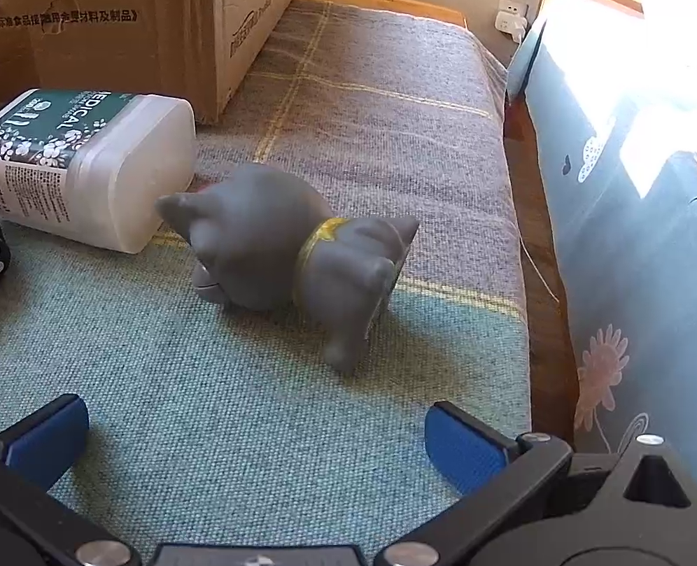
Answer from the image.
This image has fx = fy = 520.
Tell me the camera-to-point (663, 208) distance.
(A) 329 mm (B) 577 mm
B
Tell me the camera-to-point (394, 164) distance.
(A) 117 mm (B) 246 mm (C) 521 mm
B
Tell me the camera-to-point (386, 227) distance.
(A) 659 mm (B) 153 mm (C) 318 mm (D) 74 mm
B
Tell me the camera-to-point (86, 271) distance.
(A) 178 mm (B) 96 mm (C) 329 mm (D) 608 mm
A
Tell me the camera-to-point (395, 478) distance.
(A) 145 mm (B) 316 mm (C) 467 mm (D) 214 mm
A
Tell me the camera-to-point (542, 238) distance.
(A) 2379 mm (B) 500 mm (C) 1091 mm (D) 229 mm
C
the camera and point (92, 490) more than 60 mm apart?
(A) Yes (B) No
A
